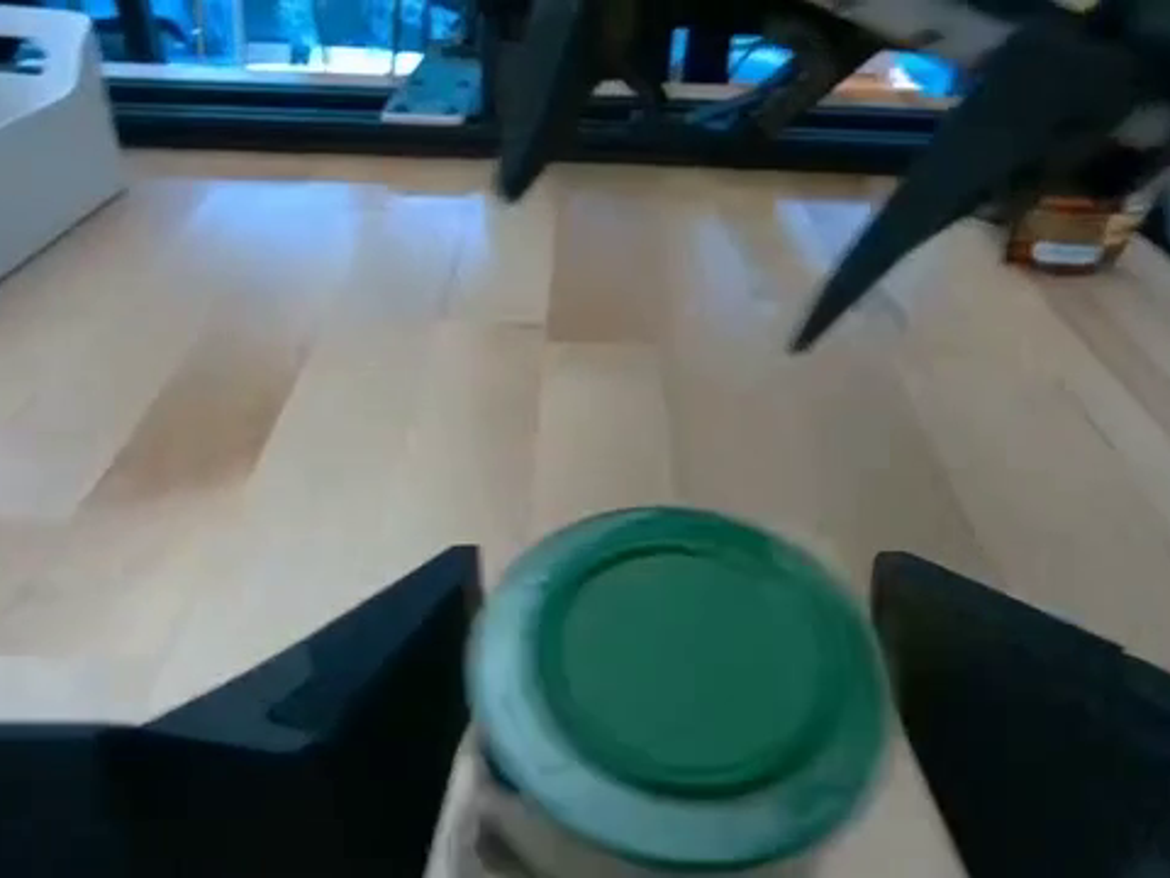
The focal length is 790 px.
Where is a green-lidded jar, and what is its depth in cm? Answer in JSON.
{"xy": [678, 684], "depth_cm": 7.9}
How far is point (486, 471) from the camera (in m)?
0.263
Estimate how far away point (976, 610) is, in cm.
8.3
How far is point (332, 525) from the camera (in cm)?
24.2
